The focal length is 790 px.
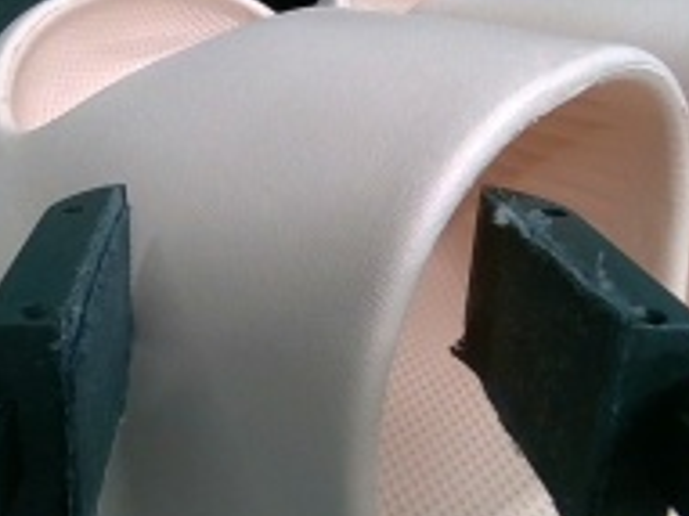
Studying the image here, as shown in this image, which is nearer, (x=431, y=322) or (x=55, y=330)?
(x=55, y=330)

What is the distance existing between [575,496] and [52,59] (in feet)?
0.453

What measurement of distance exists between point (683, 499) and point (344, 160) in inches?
1.74

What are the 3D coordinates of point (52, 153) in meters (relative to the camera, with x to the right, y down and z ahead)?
(-0.048, -0.017, 0.122)

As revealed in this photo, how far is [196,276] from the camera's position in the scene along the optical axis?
0.293 feet

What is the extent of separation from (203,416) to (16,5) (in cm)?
200.6

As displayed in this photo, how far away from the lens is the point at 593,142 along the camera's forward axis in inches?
5.00

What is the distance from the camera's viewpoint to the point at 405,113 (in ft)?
0.282

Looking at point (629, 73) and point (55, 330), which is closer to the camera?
point (55, 330)

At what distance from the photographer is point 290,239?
3.27 inches

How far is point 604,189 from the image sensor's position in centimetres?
13.1

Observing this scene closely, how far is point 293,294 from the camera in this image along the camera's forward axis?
8.2 centimetres

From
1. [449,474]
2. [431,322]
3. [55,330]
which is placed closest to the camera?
[55,330]

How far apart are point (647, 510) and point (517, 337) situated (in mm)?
21

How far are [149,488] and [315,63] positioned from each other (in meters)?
0.056

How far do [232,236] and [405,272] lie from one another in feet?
0.068

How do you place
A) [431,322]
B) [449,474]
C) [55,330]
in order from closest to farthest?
1. [55,330]
2. [449,474]
3. [431,322]

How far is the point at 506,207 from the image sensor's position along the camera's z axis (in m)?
0.095

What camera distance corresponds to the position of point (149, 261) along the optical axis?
0.094 metres

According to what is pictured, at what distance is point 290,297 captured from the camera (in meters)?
0.082

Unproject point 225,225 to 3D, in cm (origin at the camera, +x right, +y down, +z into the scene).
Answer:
(-1.4, -0.4, 8.8)

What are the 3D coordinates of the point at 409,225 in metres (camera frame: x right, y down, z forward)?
(0.006, -0.003, 0.079)
